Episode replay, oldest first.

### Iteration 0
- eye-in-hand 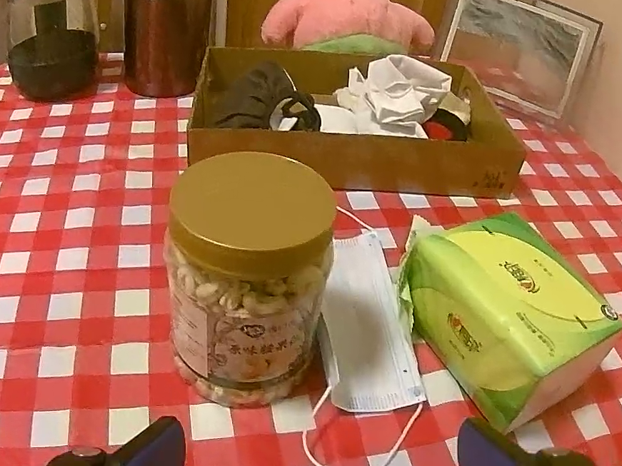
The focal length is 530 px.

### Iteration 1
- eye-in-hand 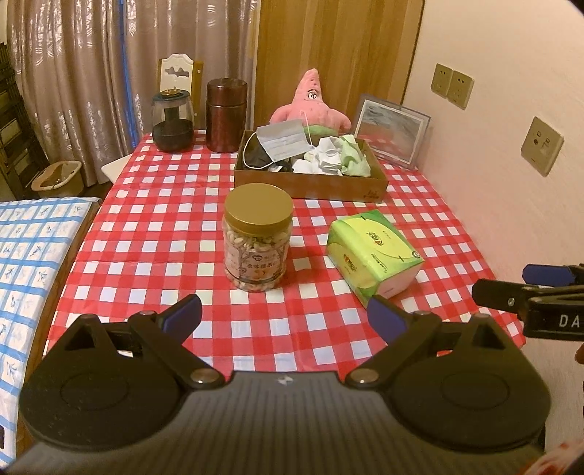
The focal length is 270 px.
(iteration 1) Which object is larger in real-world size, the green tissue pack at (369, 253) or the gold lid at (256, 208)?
The green tissue pack.

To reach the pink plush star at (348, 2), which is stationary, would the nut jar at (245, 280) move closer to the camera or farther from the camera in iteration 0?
Farther.

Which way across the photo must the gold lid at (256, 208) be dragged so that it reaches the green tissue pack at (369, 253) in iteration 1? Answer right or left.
Right.

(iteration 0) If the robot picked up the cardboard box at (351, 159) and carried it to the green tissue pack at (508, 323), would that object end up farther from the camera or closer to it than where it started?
Closer.

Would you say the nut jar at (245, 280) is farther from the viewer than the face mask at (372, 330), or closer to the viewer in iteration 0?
Closer.

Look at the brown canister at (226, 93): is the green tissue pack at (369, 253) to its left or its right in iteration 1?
Right.

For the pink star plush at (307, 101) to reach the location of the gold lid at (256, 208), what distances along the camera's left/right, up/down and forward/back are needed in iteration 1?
Left by 0.098 metres, down by 0.331 metres, back by 0.346 metres.

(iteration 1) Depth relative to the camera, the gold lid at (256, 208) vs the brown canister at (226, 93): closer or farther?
Closer.

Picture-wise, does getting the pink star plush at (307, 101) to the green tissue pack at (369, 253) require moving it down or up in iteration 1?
Down.

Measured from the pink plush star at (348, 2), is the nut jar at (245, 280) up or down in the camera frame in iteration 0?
Down.

